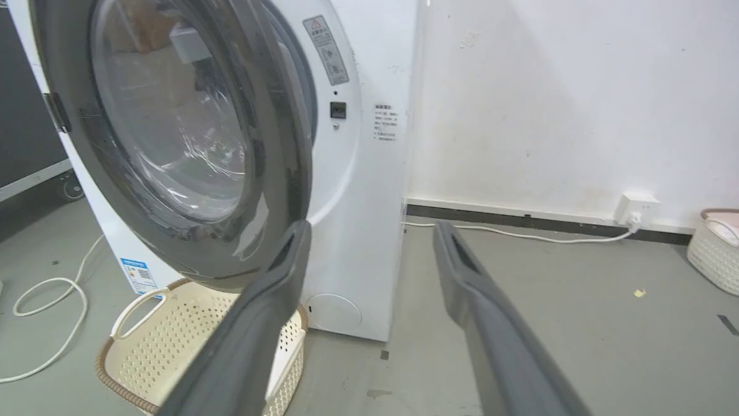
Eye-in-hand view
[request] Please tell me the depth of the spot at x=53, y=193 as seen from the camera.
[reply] approx. 1161 mm
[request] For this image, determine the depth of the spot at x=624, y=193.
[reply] approx. 942 mm
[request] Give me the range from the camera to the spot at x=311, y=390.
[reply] approx. 570 mm
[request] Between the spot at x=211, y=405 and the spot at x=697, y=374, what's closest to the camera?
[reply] the spot at x=211, y=405
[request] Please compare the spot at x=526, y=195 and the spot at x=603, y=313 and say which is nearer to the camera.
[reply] the spot at x=603, y=313
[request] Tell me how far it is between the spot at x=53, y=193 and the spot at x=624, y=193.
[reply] approx. 2066 mm
